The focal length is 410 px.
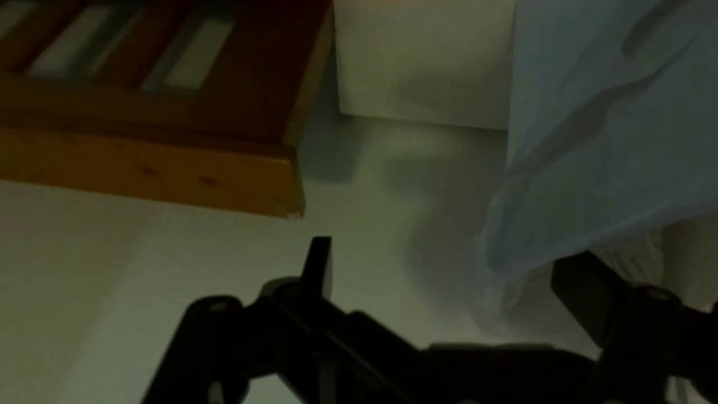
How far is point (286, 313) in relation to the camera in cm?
10.5

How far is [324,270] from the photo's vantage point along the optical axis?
0.433 feet

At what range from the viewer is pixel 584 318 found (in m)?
0.135

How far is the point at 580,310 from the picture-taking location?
0.455 ft

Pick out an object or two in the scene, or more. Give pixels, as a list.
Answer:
- bed [224, 182]
